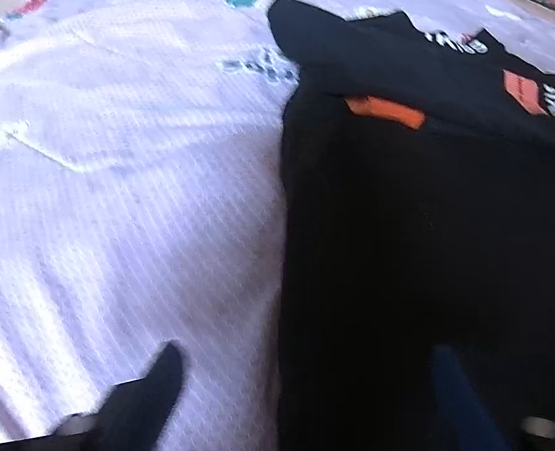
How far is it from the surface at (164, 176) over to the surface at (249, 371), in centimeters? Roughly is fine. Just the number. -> 11
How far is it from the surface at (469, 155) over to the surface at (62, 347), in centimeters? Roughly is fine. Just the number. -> 27
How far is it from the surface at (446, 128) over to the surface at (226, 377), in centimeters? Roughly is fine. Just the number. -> 23
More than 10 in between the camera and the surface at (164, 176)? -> No.
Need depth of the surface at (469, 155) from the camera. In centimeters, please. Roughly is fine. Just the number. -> 24
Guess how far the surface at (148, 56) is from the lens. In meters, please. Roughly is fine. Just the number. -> 0.30
